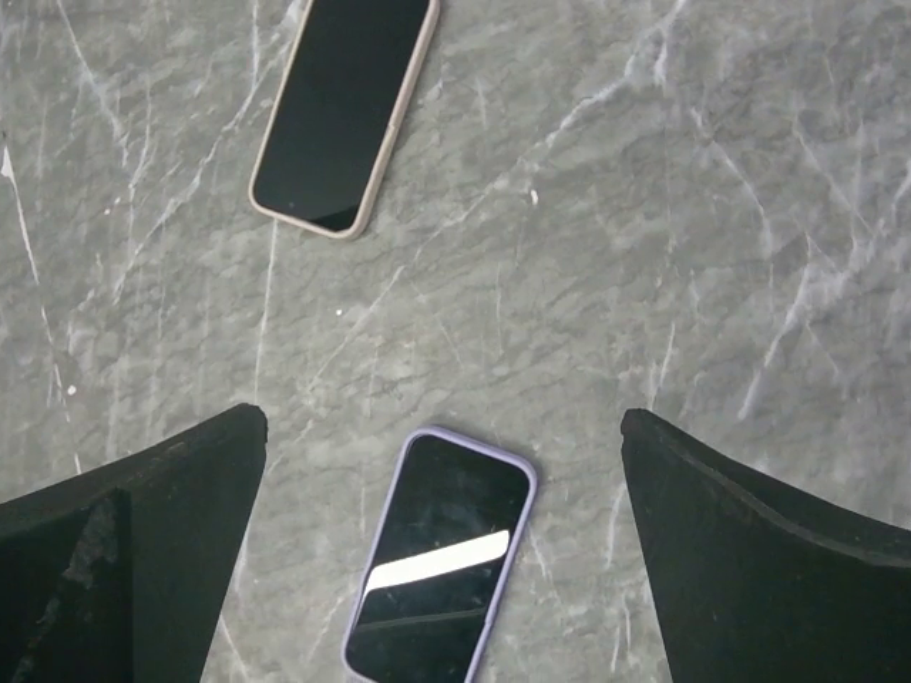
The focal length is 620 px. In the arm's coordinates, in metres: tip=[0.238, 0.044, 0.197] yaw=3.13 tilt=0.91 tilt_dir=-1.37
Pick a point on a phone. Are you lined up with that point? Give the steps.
Phone: pixel (461, 491)
Spot straight below the gripper: (548, 375)
Offset right in the image: about -0.045 m
Offset up in the image: about -0.063 m
Image right, in the arm's axes = (cos(yaw), sin(yaw)) = (cos(3.13), sin(3.13)) = (-1.000, 0.012)
Image up, in the arm's axes = (-sin(yaw), cos(yaw)) = (-0.012, -1.000)
Move = offset right * image right + offset up * image up = -0.045 * (-1.000, 0.012) + (-0.063) * (-0.012, -1.000) = (0.046, 0.062) m
Target = tip + move = (0.238, 0.044) + (0.046, 0.062) = (0.284, 0.106) m
Length of the move = sqrt(0.046^2 + 0.062^2) = 0.077 m
Lined up (within 0.02 m)? 0.077 >= 0.02, so no
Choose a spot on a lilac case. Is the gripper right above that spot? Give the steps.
Lilac case: pixel (490, 451)
Spot straight below the gripper: (548, 375)
Offset right in the image: about -0.030 m
Offset up in the image: about -0.040 m
Image right, in the arm's axes = (cos(yaw), sin(yaw)) = (cos(3.13), sin(3.13)) = (-1.000, 0.012)
Image up, in the arm's axes = (-sin(yaw), cos(yaw)) = (-0.012, -1.000)
Move = offset right * image right + offset up * image up = -0.030 * (-1.000, 0.012) + (-0.040) * (-0.012, -1.000) = (0.030, 0.040) m
Target = tip + move = (0.238, 0.044) + (0.030, 0.040) = (0.268, 0.084) m
Length of the move = sqrt(0.030^2 + 0.040^2) = 0.050 m
Lined up (within 0.02 m)? 0.050 >= 0.02, so no
